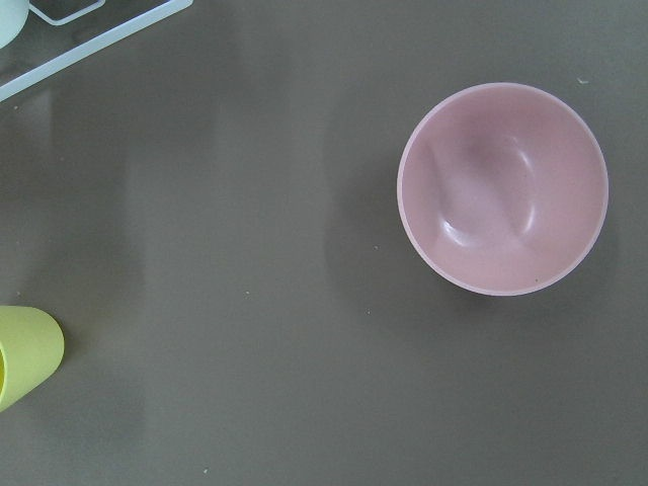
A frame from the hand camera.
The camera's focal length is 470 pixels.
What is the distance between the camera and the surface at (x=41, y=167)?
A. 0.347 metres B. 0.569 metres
A
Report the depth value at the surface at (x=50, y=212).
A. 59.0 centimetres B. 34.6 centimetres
B
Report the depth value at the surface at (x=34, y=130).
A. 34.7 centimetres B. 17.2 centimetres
A
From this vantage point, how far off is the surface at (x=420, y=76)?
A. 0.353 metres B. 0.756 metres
A
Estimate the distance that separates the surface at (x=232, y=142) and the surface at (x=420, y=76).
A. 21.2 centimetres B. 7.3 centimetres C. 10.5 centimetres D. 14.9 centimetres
D
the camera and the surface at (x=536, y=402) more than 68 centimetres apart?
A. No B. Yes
A
